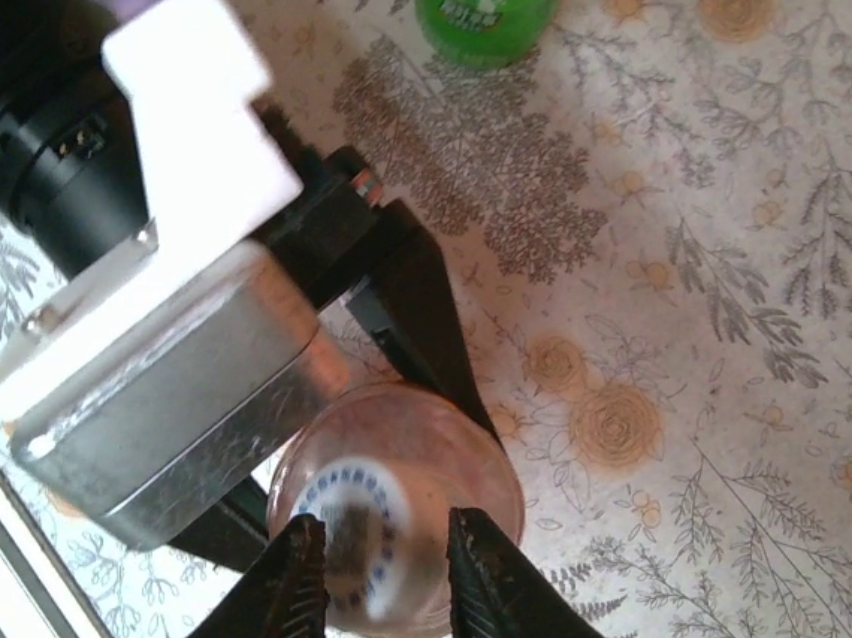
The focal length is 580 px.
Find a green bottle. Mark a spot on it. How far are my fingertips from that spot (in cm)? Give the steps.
Where the fingertips would meet: at (388, 539), depth ≈ 9.6 cm
Green bottle: at (482, 24), depth ≈ 25.1 cm
Forward = object depth - fingertip depth = 25.1 - 9.6 = 15.5 cm
Right of the fingertips ≈ 4.4 cm
Down from the fingertips ≈ -17.1 cm
Straight-line distance = √(forward² + right² + down²) = √(15.5² + 4.4² + (-17.1)²) = 23.5 cm
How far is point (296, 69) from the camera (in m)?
0.294
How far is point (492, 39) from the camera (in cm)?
26.0
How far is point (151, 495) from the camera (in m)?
0.076
